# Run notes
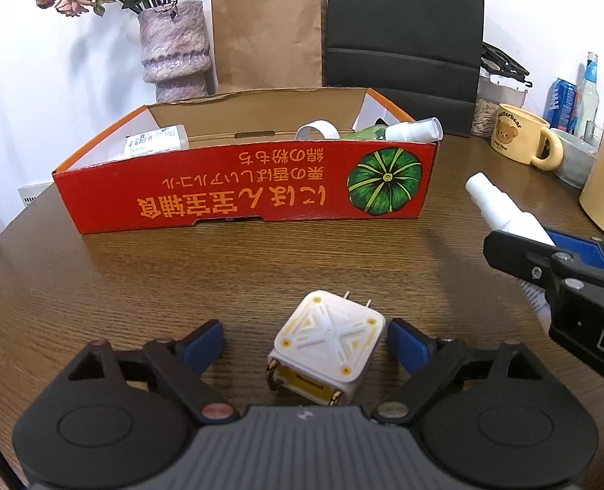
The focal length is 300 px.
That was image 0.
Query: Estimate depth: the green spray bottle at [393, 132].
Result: 209 millimeters
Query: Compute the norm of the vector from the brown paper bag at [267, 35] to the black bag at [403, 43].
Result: 230 millimeters
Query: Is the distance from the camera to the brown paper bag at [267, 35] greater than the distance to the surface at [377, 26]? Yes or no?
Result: Yes
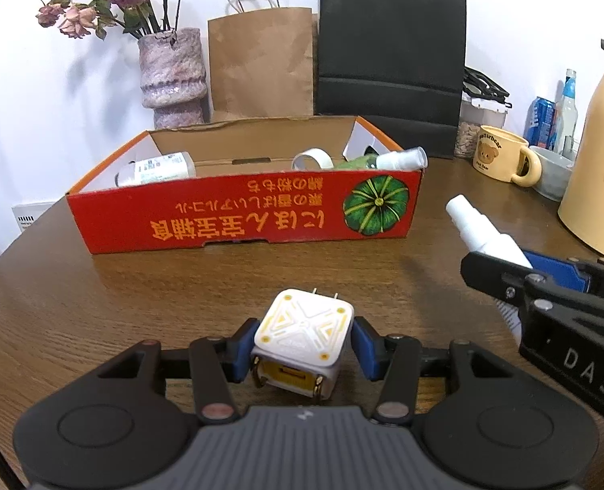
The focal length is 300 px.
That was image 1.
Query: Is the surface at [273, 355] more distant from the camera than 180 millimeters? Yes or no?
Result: No
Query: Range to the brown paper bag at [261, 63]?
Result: 473 millimeters
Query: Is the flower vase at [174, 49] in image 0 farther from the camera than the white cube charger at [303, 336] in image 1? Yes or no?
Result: Yes
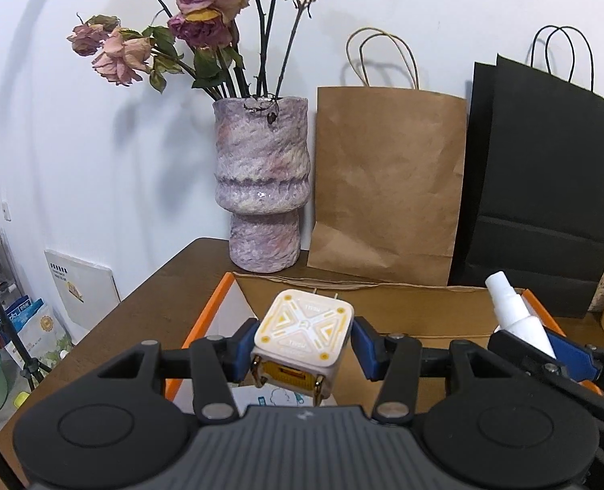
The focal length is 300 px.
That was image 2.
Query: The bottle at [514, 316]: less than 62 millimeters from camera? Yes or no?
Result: No
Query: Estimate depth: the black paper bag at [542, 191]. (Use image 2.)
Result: 278 millimeters
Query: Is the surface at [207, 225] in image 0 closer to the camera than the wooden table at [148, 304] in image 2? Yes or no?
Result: Yes
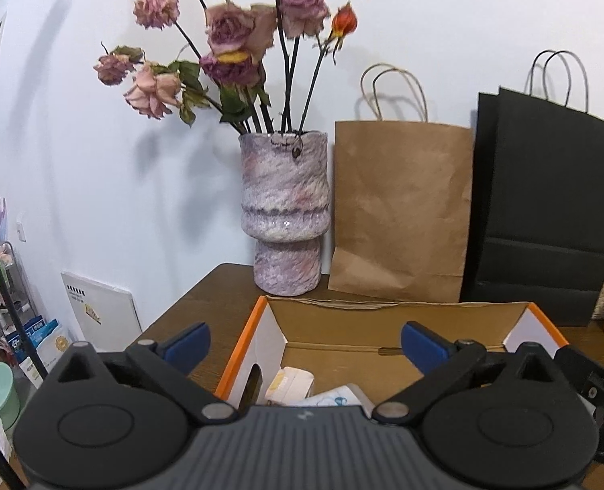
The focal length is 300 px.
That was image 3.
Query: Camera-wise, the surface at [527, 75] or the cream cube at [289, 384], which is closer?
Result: The cream cube at [289, 384]
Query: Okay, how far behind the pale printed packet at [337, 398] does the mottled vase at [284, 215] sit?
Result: 197 millimeters
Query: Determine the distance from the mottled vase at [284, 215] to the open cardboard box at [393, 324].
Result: 197 millimeters
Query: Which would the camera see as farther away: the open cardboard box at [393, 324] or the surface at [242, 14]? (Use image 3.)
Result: The open cardboard box at [393, 324]
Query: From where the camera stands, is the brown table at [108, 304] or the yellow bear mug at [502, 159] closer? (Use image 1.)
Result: The brown table
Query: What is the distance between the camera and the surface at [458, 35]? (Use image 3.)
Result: 338 millimeters
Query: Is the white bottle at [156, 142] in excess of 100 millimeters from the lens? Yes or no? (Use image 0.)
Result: Yes
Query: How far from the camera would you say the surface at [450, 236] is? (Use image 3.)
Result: 392 millimeters
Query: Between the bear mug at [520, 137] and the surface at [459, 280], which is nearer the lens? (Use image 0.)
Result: The surface at [459, 280]
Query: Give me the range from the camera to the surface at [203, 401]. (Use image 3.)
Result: 62 millimeters
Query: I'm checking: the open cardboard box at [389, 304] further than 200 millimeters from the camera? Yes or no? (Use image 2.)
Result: Yes
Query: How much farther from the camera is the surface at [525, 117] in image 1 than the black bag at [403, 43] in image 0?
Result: 151 millimeters
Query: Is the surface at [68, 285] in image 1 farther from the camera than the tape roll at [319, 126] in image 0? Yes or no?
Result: No
